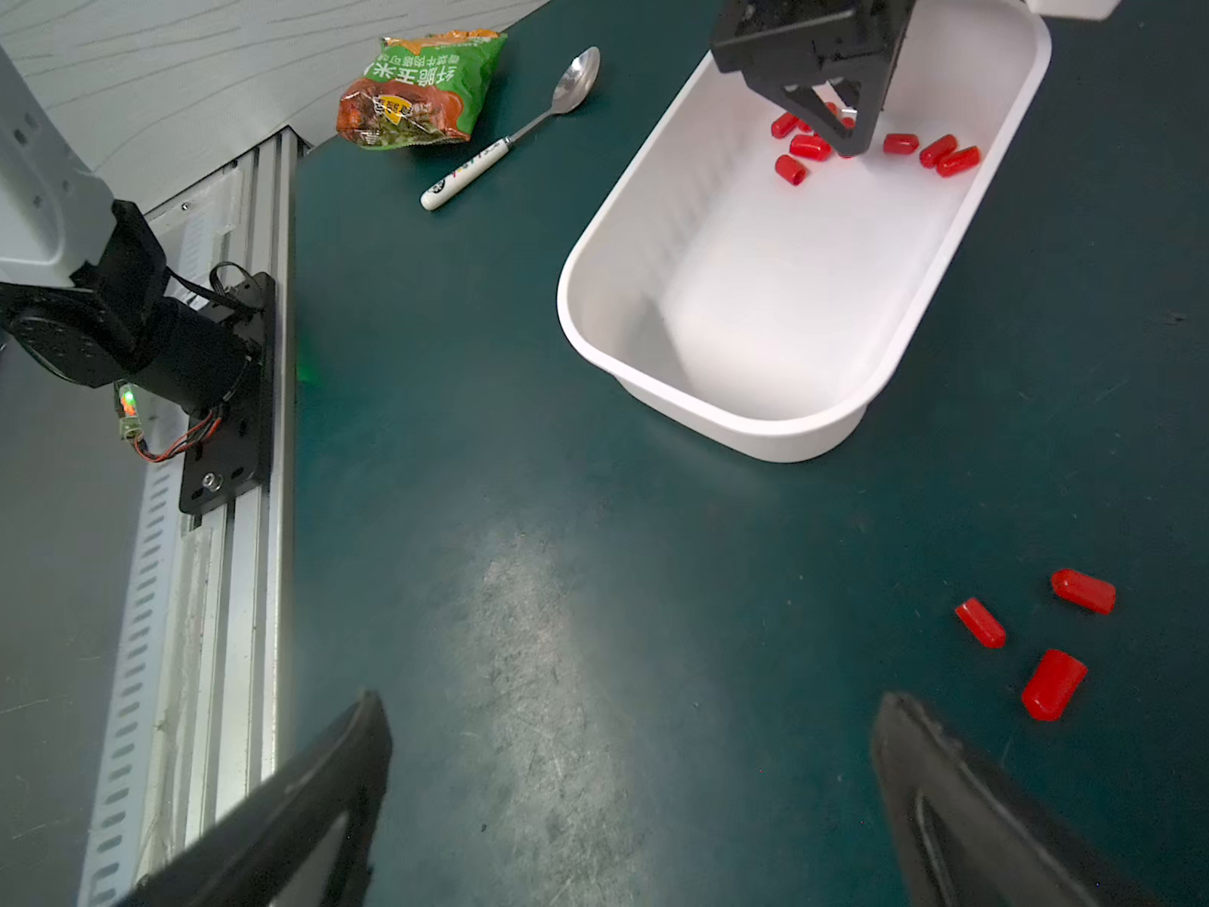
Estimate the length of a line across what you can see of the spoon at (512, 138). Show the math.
Real size ≈ 18.2 cm
Edges: (432, 210), (599, 62)
Apparent size = sqrt((599 - 432)^2 + (210 - 62)^2) = 223 px
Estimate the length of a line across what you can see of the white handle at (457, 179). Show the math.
Real size ≈ 9.0 cm
Edges: (422, 206), (509, 142)
Apparent size = sqrt((509 - 422)^2 + (206 - 142)^2) = 108 px
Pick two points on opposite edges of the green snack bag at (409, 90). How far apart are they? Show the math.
Real size ≈ 12.5 cm
Edges: (342, 97), (488, 83)
Apparent size = sqrt((488 - 342)^2 + (97 - 83)^2) = 147 px
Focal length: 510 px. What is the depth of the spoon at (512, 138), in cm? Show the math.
Distance from the camera = focal length * real size / apparent size = 510 * 18.2 / 223 = 41.6 cm
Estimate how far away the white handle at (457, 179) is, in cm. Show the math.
Distance from the camera = focal length * real size / apparent size = 510 * 9.0 / 108 = 42.5 cm
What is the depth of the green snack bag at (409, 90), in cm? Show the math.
Distance from the camera = focal length * real size / apparent size = 510 * 12.5 / 147 = 43.4 cm
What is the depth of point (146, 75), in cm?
48.7
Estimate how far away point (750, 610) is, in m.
0.243
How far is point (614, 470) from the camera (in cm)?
29.2
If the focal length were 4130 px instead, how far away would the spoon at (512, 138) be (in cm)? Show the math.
Distance from the camera = focal length * real size / apparent size = 4130 * 18.2 / 223 = 337.1 cm
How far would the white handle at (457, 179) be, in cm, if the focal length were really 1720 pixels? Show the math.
Distance from the camera = focal length * real size / apparent size = 1720 * 9.0 / 108 = 143.3 cm
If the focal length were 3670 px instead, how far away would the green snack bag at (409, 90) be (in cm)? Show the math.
Distance from the camera = focal length * real size / apparent size = 3670 * 12.5 / 147 = 312.1 cm
